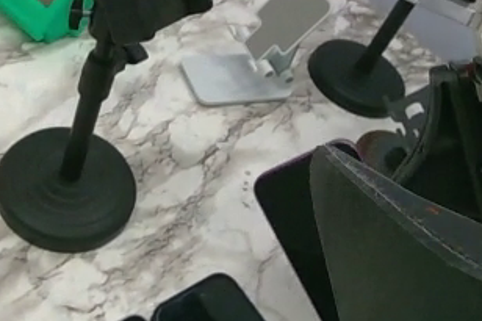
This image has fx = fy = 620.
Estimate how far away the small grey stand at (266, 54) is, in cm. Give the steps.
Physical size ≈ 15.1 cm
Edge pixels: (202, 103), (330, 7)
Apparent size = √((330 - 202)² + (103 - 7)²) = 160 px
Distance from the camera = focal length · physical size / apparent size = 620 · 15.1 / 160 = 58.5 cm
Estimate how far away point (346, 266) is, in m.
0.122
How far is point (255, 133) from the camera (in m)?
0.598
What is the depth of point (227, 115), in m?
0.606
